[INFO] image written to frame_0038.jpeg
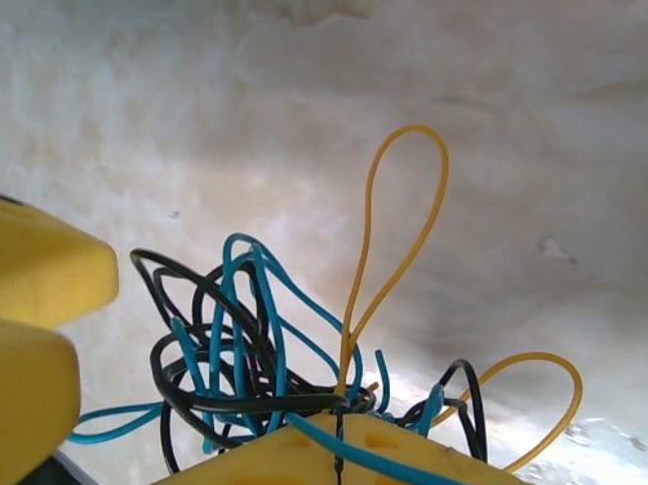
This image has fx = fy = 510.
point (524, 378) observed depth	6 inches
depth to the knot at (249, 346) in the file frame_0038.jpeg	5 inches
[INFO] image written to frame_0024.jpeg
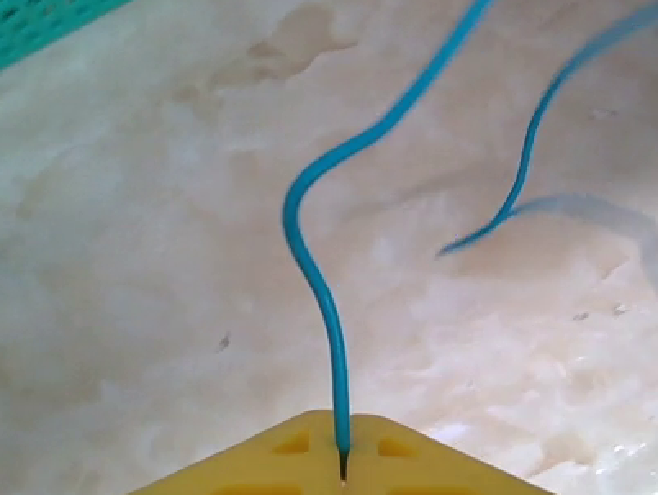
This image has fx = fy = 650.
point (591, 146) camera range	10 inches
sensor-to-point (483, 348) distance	10 inches
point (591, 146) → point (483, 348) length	4 inches
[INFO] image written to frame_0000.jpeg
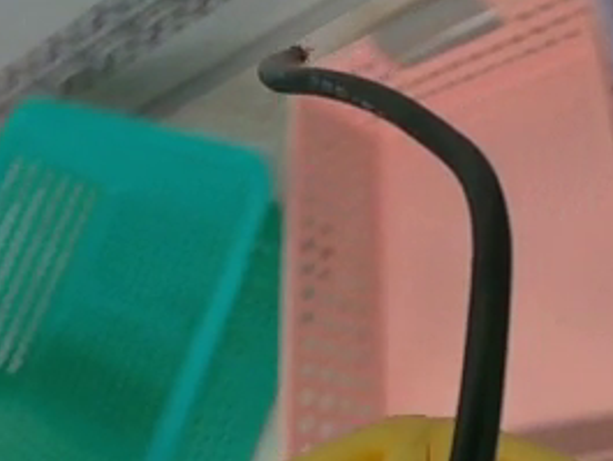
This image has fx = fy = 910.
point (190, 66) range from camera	33 inches
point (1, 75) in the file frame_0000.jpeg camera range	33 inches
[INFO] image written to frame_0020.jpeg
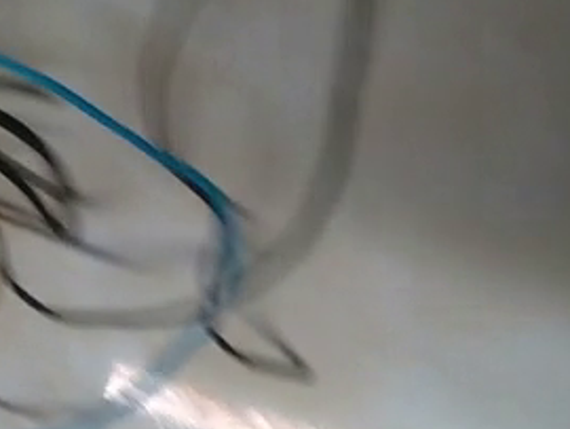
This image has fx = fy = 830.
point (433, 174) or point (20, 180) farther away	point (20, 180)
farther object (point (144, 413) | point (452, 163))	point (144, 413)
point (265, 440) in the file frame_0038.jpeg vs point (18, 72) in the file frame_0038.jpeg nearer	point (265, 440) in the file frame_0038.jpeg
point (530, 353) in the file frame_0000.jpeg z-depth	20 inches
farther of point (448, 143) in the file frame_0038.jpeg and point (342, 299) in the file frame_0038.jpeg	point (342, 299) in the file frame_0038.jpeg
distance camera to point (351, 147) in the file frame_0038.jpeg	8 inches
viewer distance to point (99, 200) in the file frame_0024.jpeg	10 inches
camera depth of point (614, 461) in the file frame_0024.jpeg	9 inches
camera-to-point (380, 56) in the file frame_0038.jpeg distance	7 inches
